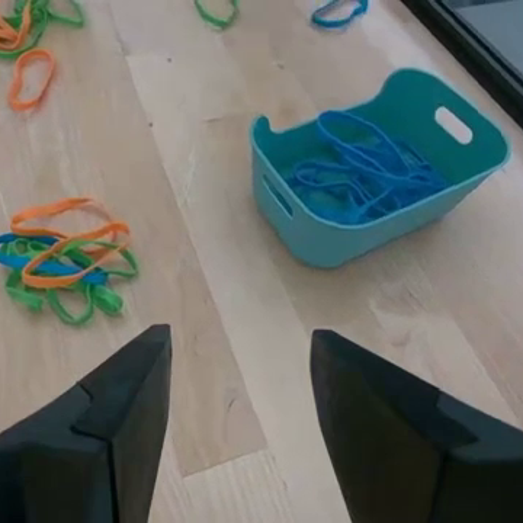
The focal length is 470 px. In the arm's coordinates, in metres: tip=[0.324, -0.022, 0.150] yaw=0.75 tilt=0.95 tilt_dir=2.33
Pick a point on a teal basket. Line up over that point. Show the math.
Teal basket: pixel (326, 244)
Going straight down, the gripper lands at: (225, 473)
Error right in the picture ≈ 0.061 m
Error up in the picture ≈ 0.118 m
Picture right, in the arm's axes = (cos(yaw), sin(yaw)) = (cos(0.75), sin(0.75)) = (0.732, 0.682)
Picture up, in the arm's axes = (-sin(yaw), cos(yaw)) = (-0.682, 0.732)
Move = error right × picture right + error up × picture up = 0.061 × (0.732, 0.682) + 0.118 × (-0.682, 0.732) = (-0.036, 0.128) m
Goal = tip + move = (0.324, -0.022) + (-0.036, 0.128) = (0.288, 0.106) m
Distance to move = √((-0.036)² + 0.128²) = 0.133 m
Lined up to begin with (within 0.02 m)? 0.133 ≥ 0.02, so no
